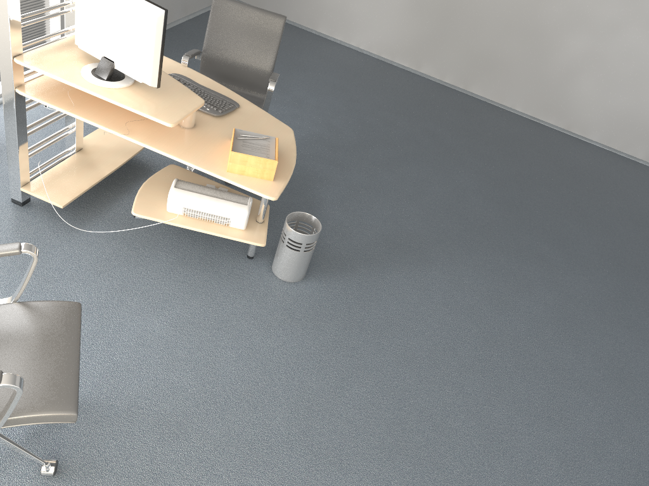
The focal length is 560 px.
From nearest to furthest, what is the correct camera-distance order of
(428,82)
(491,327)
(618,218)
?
(491,327) → (618,218) → (428,82)

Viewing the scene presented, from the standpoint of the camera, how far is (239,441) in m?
2.44

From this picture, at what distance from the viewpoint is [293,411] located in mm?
2633

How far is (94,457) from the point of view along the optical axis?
7.28ft

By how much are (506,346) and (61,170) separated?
2.84 meters

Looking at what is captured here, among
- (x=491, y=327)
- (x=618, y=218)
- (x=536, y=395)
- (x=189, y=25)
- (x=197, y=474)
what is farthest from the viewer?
(x=189, y=25)

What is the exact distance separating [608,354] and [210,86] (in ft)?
9.85

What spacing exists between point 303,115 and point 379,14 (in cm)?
221

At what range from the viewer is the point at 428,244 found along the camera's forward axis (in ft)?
13.1

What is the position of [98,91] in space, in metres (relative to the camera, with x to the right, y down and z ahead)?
(-1.05, -0.70, 2.61)

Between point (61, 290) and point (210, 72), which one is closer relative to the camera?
point (61, 290)

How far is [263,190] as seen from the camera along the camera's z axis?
8.68ft

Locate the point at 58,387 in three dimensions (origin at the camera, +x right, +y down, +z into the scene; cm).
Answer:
(-86, 47, 181)

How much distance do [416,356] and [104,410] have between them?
1623 mm

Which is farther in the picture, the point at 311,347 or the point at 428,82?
the point at 428,82

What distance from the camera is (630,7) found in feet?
18.7

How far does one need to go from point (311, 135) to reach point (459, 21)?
2677 mm

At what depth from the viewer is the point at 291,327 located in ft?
9.95

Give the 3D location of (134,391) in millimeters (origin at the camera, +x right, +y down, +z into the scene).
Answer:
(-840, 657, 2486)

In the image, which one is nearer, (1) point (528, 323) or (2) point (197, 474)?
(2) point (197, 474)

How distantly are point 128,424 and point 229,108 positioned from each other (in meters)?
1.72

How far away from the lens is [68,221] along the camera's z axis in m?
3.18

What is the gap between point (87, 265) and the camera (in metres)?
2.97
